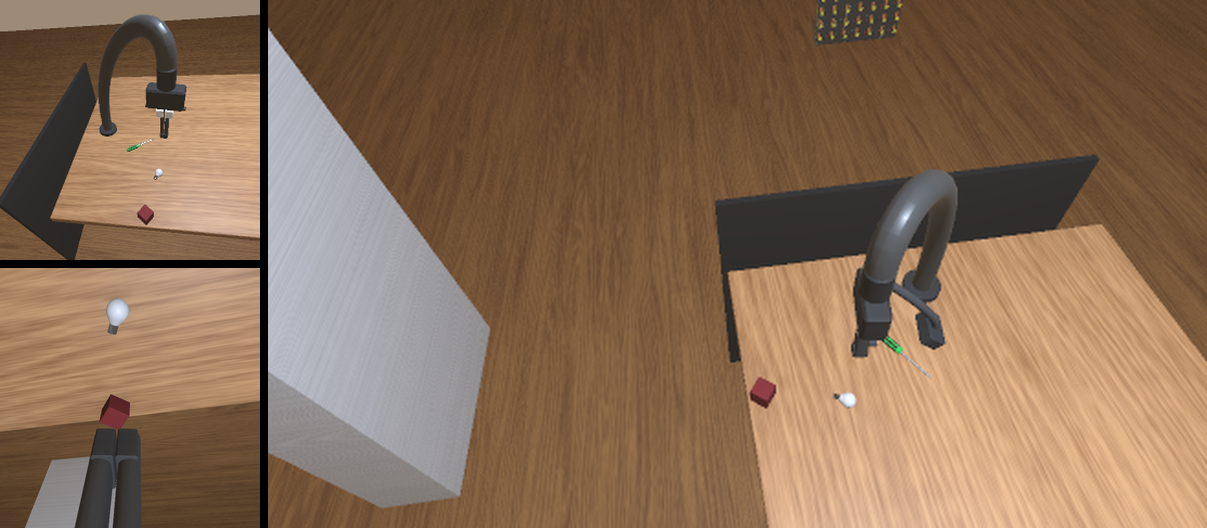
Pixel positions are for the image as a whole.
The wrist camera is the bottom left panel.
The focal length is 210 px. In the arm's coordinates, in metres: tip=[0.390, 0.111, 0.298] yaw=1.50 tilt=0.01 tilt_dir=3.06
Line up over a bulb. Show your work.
Bulb: pixel (116, 314)
Where the gripper would land: (130, 317)
Offset right in the image ≈ -0.018 m
Offset up in the image ≈ 0.012 m
Image right, in the arm's axes = (cos(yaw), sin(yaw)) = (cos(1.50), sin(1.50)) = (0.071, 0.997)
Image up, in the arm's axes = (-sin(yaw), cos(yaw)) = (-0.997, 0.071)
Move = offset right · image right + offset up · image up = -0.018 · (0.071, 0.997) + 0.012 · (-0.997, 0.071) = (-0.013, -0.017) m
Target = tip + move = (0.390, 0.111) + (-0.013, -0.017) = (0.377, 0.094) m
Length of the move = √((-0.013)² + (-0.017)²) = 0.021 m
Lined up already (within 0.02 m)? 0.021 ≥ 0.02, so no
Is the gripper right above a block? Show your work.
Block: pixel (115, 412)
Where the gripper would land: (130, 317)
Offset right in the image ≈ -0.027 m
Offset up in the image ≈ -0.148 m
Image right, in the arm's axes = (cos(yaw), sin(yaw)) = (cos(1.50), sin(1.50)) = (0.071, 0.997)
Image up, in the arm's axes = (-sin(yaw), cos(yaw)) = (-0.997, 0.071)
Move = offset right · image right + offset up · image up = -0.027 · (0.071, 0.997) + (-0.148) · (-0.997, 0.071) = (0.146, -0.037) m
Target = tip + move = (0.390, 0.111) + (0.146, -0.037) = (0.536, 0.074) m
Length of the move = √(0.146² + (-0.037)²) = 0.151 m
Lined up (within 0.02 m)? 0.151 ≥ 0.02, so no
